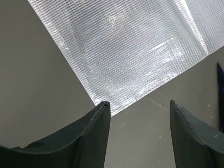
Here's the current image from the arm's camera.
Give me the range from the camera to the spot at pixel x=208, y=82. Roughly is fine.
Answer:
12 inches
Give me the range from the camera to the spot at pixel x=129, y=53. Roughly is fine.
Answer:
11 inches
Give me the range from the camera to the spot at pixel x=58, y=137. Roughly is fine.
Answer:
3 inches
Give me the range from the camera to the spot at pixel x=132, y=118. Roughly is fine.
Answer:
12 inches
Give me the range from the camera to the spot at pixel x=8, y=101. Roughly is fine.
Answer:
11 inches
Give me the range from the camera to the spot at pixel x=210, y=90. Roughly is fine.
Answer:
12 inches
